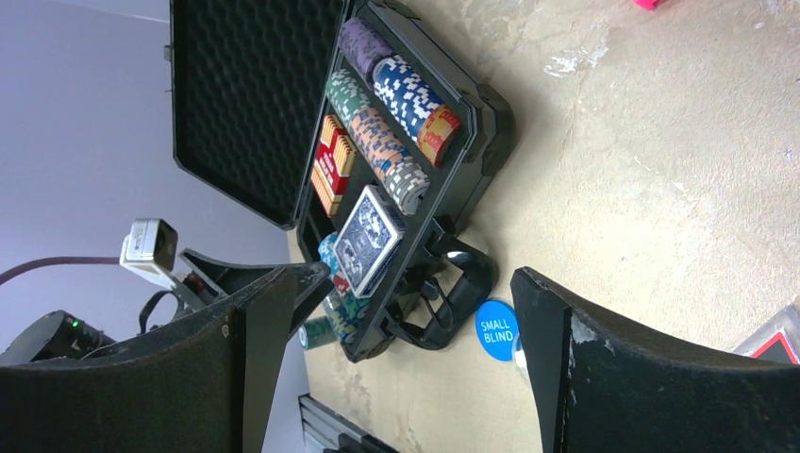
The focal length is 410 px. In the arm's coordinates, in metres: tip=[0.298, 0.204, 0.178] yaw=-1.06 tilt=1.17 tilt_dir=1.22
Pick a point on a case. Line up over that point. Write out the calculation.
Case: at (257, 56)
Where the gripper would land: (641, 239)
Gap right in the picture ≈ -0.389 m
Gap up in the picture ≈ 0.180 m
Picture right, in the arm's axes = (cos(yaw), sin(yaw)) = (cos(-1.06), sin(-1.06)) = (0.489, -0.872)
Picture up, in the arm's axes = (-sin(yaw), cos(yaw)) = (0.872, 0.489)
Move = gap right · picture right + gap up · picture up = -0.389 · (0.489, -0.872) + 0.180 · (0.872, 0.489) = (-0.033, 0.427) m
Goal = tip + move = (0.298, 0.204) + (-0.033, 0.427) = (0.265, 0.631) m
Length of the move = √((-0.033)² + 0.427²) = 0.428 m
Lined up already (within 0.02 m)? 0.428 ≥ 0.02, so no
